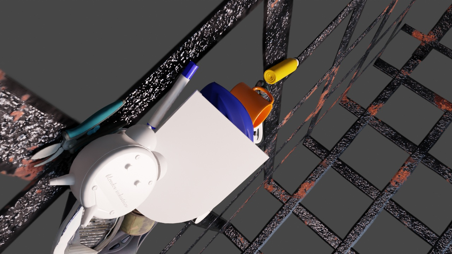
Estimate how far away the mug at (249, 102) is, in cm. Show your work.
Edge pixels: (239, 82), (264, 120)
Physical size across the line of sight ≈ 11.6 cm
Size in pixels = sqrt((264 - 239)^2 + (120 - 82)^2) = 45 px
Focal length ≈ 320 px
Depth = focal length * physical size / size in pixels = 320 * 11.6 / 45 = 82.5 cm
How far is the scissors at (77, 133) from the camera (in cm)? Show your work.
Edge pixels: (34, 166), (124, 100)
Physical size across the line of sight ≈ 16.4 cm
Size in pixels = sqrt((124 - 34)^2 + (166 - 100)^2) = 112 px
Depth = focal length * physical size / size in pixels = 320 * 16.4 / 112 = 46.9 cm
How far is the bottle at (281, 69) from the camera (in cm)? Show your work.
Edge pixels: (264, 80), (298, 60)
Physical size across the line of sight ≈ 11.5 cm
Size in pixels = sqrt((298 - 264)^2 + (80 - 60)^2) = 39 px
Depth = focal length * physical size / size in pixels = 320 * 11.5 / 39 = 94.4 cm
